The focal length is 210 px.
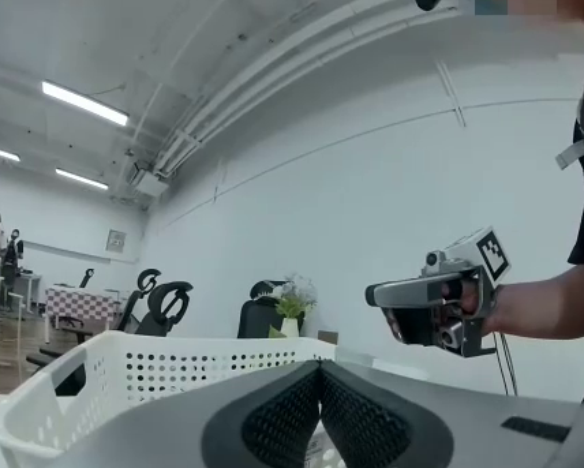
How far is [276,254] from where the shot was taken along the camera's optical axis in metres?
1.57

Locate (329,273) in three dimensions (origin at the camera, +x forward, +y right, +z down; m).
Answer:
(1.230, 0.229, 0.243)

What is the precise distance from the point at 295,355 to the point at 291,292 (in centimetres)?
32.2

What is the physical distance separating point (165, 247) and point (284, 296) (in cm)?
368.2

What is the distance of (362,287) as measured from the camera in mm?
1069

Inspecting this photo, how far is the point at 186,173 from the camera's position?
145.27 inches

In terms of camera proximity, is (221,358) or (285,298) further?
(285,298)

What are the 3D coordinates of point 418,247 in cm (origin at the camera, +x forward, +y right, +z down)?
(92.6, 63.7, 5.8)

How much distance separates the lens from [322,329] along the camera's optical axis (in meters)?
1.16

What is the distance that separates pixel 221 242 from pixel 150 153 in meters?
2.98

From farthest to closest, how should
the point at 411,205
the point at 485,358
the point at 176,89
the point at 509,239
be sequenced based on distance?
the point at 176,89
the point at 411,205
the point at 509,239
the point at 485,358

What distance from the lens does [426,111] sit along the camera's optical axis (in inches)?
41.79

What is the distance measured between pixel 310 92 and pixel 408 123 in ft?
3.82

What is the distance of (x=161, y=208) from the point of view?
443.9 cm

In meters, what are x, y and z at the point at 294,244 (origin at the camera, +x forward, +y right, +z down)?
(1.483, 0.014, 0.078)

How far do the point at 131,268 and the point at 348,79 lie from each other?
657.4cm

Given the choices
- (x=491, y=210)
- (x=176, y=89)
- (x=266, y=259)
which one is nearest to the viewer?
(x=491, y=210)

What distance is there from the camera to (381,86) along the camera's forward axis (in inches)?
52.56

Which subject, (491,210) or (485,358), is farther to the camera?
(491,210)

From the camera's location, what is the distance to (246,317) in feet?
4.50

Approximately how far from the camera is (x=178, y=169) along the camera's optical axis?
4.22 metres

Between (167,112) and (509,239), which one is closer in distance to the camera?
(509,239)

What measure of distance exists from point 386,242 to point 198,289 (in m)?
2.16
